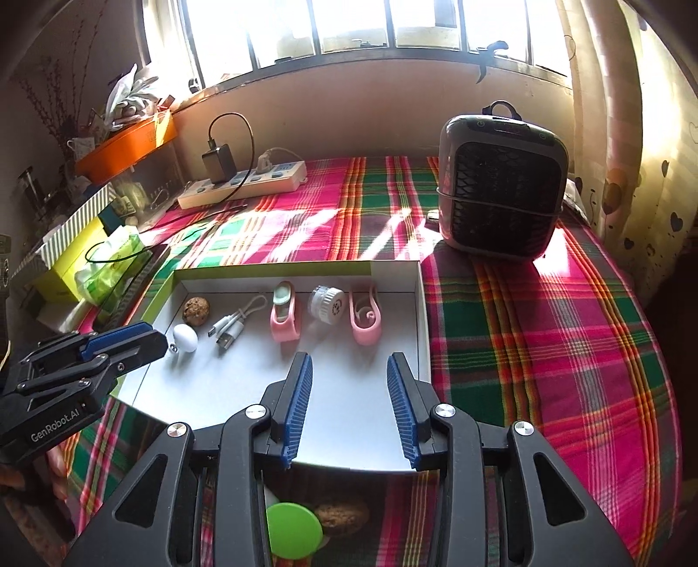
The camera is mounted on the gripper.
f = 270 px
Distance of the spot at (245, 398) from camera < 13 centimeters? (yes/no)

No

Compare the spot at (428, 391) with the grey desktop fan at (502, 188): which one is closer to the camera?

spot at (428, 391)

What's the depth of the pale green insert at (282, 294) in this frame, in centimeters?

20.8

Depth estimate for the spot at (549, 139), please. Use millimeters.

139

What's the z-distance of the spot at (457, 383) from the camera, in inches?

6.4

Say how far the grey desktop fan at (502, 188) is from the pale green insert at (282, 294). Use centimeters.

19.8

